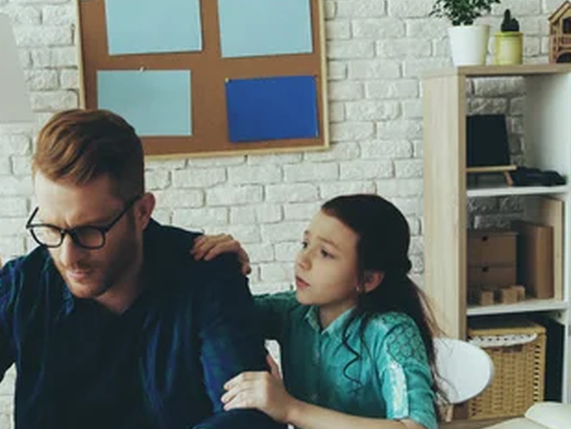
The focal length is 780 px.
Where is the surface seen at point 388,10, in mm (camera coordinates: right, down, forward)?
(416, -821, 3152)

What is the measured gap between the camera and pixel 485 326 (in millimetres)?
3037

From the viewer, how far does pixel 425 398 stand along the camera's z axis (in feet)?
4.68

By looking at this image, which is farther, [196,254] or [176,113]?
[176,113]

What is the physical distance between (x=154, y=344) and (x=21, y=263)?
1.07ft

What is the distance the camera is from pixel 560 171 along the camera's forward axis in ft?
9.74

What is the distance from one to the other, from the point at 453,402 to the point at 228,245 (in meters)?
0.69

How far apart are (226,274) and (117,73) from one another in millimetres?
1637

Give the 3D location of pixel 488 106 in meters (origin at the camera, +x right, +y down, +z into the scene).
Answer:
(0.85, -0.45, 3.28)

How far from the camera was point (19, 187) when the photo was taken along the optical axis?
118 inches

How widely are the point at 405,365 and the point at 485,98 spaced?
2.03m

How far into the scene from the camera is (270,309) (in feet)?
6.17

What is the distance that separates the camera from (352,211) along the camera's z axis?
1.69m

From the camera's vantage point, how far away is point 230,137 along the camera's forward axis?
311 centimetres

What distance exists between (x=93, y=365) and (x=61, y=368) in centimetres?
6

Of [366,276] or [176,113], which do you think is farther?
[176,113]

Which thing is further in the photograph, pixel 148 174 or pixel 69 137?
pixel 148 174

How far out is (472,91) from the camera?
10.7 feet

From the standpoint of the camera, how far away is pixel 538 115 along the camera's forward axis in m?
3.13

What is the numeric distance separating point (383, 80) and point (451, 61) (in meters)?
0.29

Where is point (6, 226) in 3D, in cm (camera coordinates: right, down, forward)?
(-108, 5, 303)
